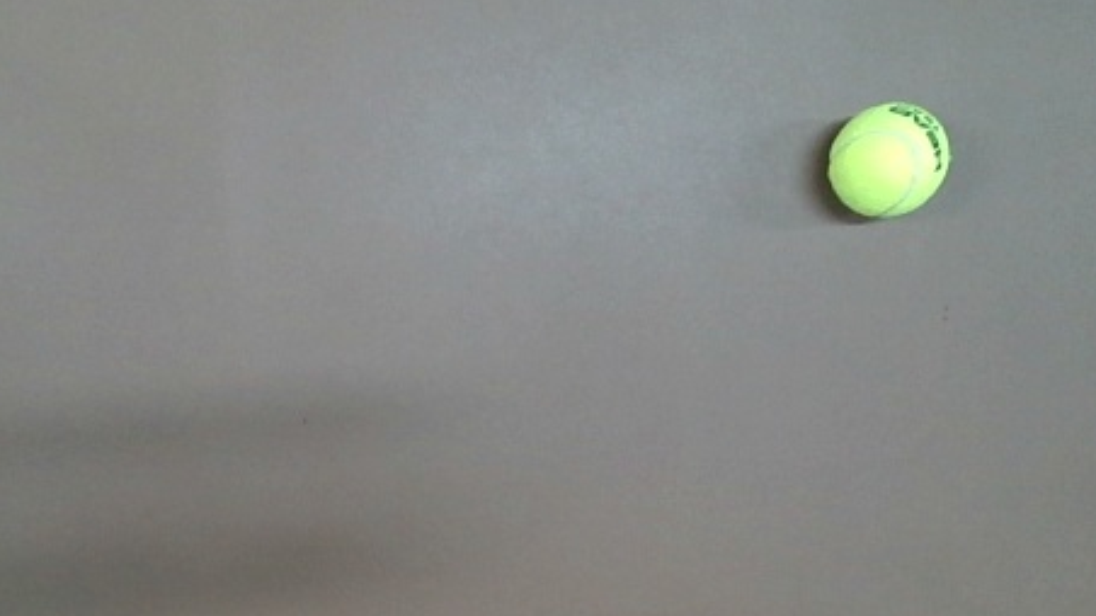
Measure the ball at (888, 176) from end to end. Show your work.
True size ≈ 6.6 cm
Endpoints: (888, 103), (888, 217)
Size in the image = 217 - 103 = 114 px
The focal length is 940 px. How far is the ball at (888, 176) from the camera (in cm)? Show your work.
Distance from the camera = focal length · true size / size in the image = 940 · 6.6 / 114 = 54.4 cm
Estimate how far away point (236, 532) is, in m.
0.650
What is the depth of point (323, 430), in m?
0.635
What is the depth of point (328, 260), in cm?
61.1
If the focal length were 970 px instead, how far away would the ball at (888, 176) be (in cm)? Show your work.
Distance from the camera = focal length · true size / size in the image = 970 · 6.6 / 114 = 56.2 cm
